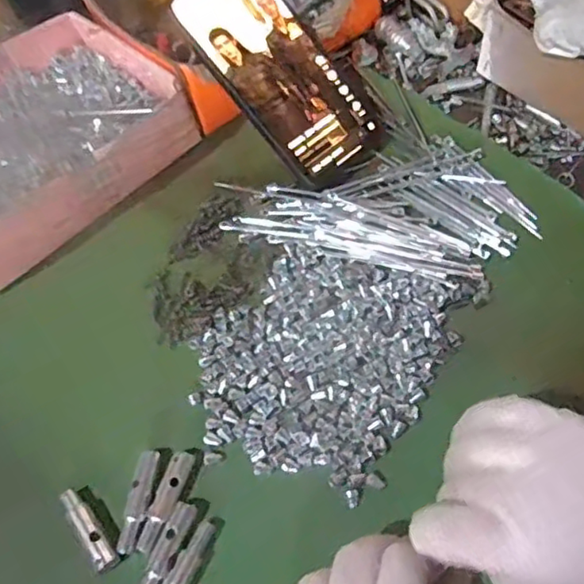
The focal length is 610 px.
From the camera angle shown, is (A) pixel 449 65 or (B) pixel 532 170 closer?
(B) pixel 532 170

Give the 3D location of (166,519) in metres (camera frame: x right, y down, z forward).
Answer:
(-0.062, 0.117, 0.334)

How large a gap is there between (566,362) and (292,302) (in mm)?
174

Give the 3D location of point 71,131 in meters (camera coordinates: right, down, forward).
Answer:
(-0.152, -0.114, 0.454)

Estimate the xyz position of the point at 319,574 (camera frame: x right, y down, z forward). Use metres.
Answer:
(0.014, 0.129, 0.287)

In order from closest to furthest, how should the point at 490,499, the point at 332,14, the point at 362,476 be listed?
1. the point at 490,499
2. the point at 362,476
3. the point at 332,14

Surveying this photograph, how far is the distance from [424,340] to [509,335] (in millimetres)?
55

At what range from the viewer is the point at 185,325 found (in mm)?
393

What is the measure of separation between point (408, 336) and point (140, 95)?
0.860ft

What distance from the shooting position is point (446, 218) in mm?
403

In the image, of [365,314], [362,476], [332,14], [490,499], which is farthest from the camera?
[332,14]

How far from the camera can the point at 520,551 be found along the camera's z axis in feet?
0.77

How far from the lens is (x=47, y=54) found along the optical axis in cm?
48.9

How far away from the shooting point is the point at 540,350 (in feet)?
1.19

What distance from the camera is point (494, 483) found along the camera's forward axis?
9.79 inches

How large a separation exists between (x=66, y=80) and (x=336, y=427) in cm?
33.1

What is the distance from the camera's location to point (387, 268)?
391mm

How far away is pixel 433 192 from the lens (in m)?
0.41

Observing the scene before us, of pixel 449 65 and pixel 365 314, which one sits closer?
pixel 365 314

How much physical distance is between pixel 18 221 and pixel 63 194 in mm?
31

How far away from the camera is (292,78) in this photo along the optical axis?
16.77 inches

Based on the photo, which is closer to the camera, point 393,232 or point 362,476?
point 362,476

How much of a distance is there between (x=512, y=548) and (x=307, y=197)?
263 millimetres
